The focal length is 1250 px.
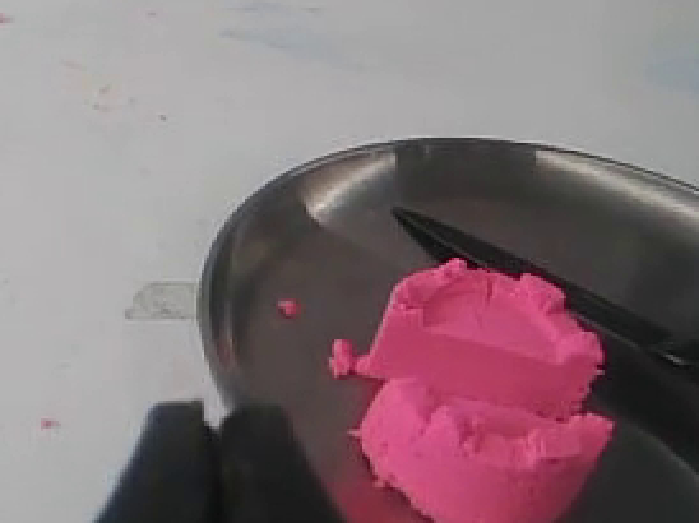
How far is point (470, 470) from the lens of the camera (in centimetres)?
35.3

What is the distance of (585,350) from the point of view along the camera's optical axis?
0.399 meters

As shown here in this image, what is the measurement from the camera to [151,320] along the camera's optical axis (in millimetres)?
415

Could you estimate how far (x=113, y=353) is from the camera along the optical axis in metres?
0.398

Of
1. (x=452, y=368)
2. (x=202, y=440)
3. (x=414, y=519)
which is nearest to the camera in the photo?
(x=202, y=440)

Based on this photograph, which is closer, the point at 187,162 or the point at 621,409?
the point at 621,409

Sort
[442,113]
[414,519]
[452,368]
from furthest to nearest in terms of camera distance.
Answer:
[442,113] → [452,368] → [414,519]

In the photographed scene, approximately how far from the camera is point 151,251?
448 mm

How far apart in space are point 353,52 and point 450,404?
0.981 feet

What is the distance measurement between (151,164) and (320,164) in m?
0.068

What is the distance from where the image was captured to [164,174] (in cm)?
49.3

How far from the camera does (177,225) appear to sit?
1.525 feet

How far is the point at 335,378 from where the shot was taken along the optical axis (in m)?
0.408

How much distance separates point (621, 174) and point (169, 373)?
225mm

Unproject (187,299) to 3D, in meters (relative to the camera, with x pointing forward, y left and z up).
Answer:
(0.428, 0.055, -0.013)

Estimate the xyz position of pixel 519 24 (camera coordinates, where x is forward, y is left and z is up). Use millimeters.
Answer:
(690, -92, 129)

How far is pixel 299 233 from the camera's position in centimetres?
46.7

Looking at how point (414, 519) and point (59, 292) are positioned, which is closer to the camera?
point (414, 519)

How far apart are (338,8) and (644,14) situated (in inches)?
7.34

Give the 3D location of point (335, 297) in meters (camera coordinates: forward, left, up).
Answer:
(0.444, 0.005, -0.012)

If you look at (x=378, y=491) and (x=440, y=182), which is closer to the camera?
(x=378, y=491)

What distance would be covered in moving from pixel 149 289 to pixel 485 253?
0.420 ft

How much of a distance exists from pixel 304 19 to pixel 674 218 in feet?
0.737
